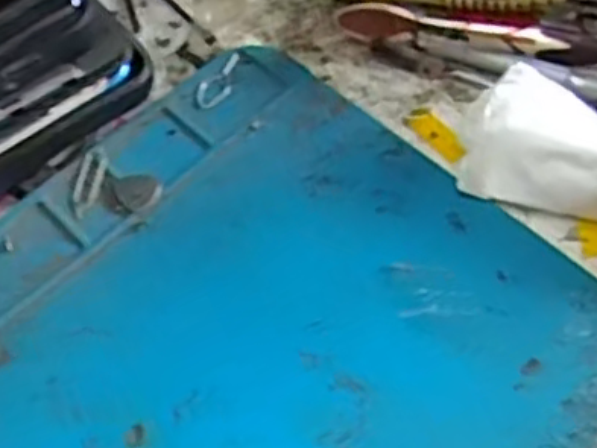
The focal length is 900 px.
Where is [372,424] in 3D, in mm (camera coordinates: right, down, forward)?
(22, 58, 262)

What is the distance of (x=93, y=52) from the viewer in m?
0.30

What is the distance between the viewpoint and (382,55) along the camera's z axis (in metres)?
0.34

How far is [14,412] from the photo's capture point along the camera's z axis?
27.6 centimetres

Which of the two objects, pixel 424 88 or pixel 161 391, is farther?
pixel 424 88

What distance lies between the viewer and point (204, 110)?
0.33 meters

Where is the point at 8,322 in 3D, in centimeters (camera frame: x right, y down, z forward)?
(-9.2, 3.1, 29.2)

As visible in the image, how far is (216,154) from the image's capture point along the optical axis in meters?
0.32

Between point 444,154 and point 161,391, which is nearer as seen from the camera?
point 161,391

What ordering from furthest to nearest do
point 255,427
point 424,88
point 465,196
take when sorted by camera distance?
point 424,88 > point 465,196 > point 255,427

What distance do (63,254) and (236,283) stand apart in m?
0.06

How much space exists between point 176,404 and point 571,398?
0.12m

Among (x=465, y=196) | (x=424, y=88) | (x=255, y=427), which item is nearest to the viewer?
(x=255, y=427)

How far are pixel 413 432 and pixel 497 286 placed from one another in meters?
0.05

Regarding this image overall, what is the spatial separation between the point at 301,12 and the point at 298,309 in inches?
5.16

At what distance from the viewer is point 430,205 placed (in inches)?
11.77

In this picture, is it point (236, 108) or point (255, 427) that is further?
point (236, 108)

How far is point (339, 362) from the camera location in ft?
0.89

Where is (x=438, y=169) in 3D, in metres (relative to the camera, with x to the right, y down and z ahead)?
(0.048, -0.019, 0.305)

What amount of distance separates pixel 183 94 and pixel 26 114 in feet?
0.21

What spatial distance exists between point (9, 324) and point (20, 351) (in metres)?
0.01

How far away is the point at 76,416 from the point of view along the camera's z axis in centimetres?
27.3

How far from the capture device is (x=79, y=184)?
1.040 ft
